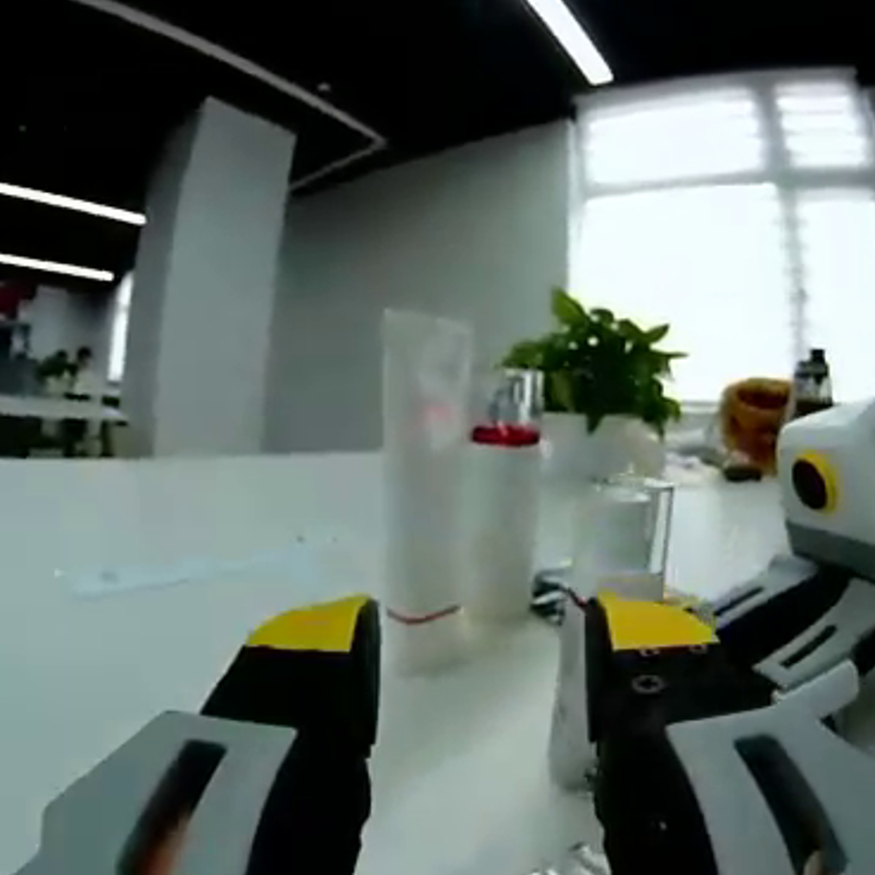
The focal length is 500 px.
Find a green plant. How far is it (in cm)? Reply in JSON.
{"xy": [600, 362], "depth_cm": 92.3}
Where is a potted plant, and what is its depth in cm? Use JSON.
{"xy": [612, 410], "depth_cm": 90.8}
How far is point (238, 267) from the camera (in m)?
2.66
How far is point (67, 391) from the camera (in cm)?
351.1
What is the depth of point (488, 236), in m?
2.83
